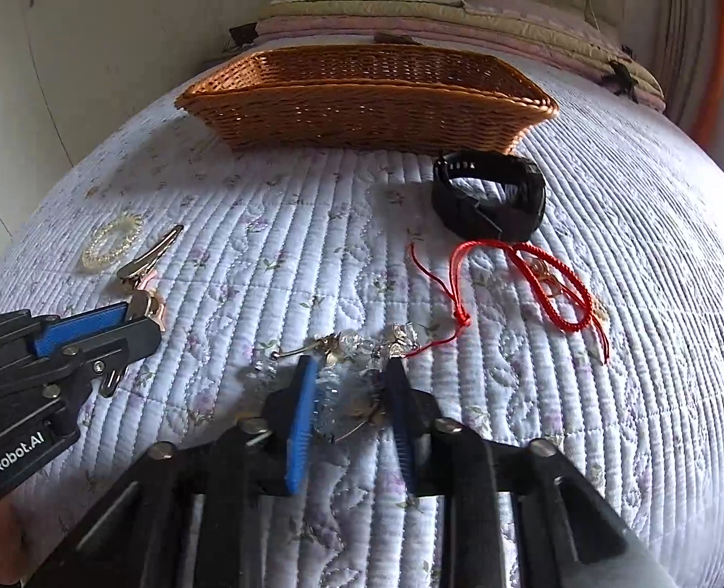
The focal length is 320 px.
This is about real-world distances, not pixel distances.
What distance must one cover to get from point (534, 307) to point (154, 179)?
11.57 inches

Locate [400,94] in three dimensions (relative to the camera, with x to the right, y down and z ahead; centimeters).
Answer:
(2.4, -11.7, 16.0)

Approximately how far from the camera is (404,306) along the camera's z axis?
0.468 feet

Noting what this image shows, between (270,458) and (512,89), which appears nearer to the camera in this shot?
(270,458)

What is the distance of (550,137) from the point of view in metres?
0.271

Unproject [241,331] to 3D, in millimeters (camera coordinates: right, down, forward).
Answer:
(-52, 17, 132)

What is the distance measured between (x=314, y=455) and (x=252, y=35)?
2090 millimetres

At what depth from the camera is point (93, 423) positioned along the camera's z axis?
0.324 ft

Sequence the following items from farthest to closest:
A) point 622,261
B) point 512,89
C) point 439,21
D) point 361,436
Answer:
point 439,21
point 512,89
point 622,261
point 361,436

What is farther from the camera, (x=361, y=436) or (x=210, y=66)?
(x=210, y=66)

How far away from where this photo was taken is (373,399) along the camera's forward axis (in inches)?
4.56

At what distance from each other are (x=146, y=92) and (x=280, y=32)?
2.231 feet

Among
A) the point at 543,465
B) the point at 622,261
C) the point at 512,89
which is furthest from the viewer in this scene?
the point at 512,89

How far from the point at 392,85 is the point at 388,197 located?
70mm

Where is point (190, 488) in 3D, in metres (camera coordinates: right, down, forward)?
(-0.042, 0.049, 0.060)

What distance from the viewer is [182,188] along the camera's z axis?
0.673ft

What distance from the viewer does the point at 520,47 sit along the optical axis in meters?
0.764

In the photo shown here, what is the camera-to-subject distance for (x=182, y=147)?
252 millimetres

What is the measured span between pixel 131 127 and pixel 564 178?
544mm

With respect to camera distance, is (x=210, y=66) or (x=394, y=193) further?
(x=210, y=66)

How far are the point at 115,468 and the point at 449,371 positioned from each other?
150mm

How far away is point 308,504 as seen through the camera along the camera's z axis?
9.1 cm

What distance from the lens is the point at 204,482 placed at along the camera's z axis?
0.204ft
